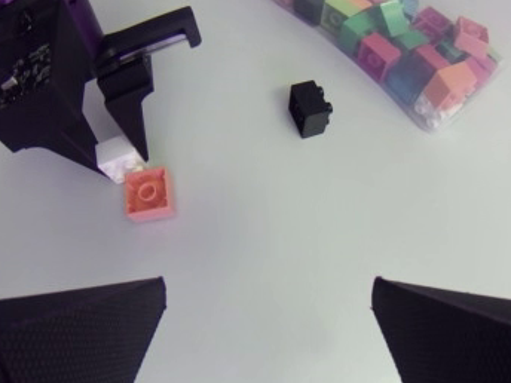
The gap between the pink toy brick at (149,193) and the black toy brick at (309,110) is 10.2cm.
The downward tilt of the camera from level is 69°.
